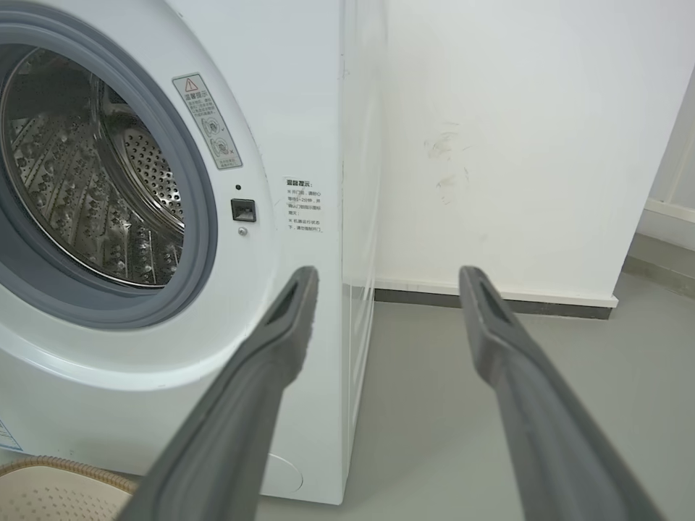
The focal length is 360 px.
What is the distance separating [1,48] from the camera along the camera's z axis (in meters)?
0.37

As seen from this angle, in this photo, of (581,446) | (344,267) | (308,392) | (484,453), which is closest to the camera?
(581,446)

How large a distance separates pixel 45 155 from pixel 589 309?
4.235 feet

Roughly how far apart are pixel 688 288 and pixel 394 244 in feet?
3.31

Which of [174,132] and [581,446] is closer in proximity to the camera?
[581,446]

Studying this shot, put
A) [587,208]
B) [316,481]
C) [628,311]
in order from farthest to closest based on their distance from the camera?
[628,311], [587,208], [316,481]

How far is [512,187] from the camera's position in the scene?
867mm

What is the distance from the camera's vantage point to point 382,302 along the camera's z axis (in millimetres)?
1083

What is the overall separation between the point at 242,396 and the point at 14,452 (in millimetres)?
870

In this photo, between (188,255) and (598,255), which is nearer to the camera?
(188,255)

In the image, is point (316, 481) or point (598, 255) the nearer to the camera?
point (316, 481)

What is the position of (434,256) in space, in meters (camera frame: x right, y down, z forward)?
(0.246, -0.012, 0.991)

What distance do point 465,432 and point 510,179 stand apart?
595 mm

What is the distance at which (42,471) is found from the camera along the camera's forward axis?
48.6 cm

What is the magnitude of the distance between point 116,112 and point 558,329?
3.842 feet

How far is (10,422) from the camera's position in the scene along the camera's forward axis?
1.918 feet

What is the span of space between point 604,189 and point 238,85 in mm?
901

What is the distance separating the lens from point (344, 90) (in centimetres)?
28.7

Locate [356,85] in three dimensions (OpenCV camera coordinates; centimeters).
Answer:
(0.9, -17.0, 34.4)

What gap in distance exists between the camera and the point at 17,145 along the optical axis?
0.54 m

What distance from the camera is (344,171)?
0.32 meters

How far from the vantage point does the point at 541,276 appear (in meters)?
0.95

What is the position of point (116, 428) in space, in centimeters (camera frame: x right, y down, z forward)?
(-33.1, 24.0, 53.9)
